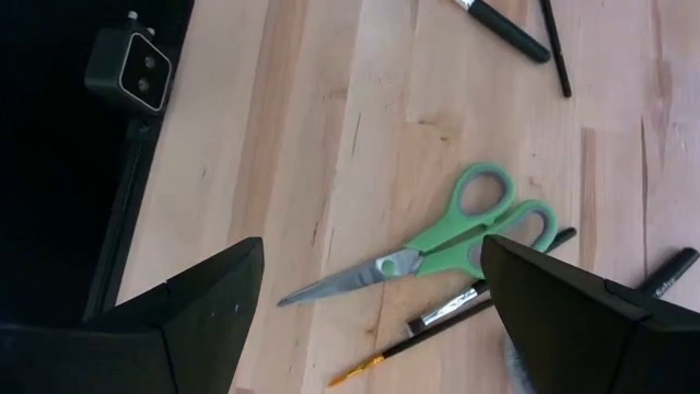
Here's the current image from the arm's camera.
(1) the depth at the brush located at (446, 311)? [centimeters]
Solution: Its depth is about 23.5 centimeters.
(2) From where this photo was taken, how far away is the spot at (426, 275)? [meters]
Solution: Close to 0.245 meters.
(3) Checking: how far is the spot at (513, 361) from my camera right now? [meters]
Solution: 0.230 meters.
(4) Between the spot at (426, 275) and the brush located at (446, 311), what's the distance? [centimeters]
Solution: Best guess: 2.7 centimeters.
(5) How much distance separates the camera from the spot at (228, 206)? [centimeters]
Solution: Estimated at 26.0 centimeters.
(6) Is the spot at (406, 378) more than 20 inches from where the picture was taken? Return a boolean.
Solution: false
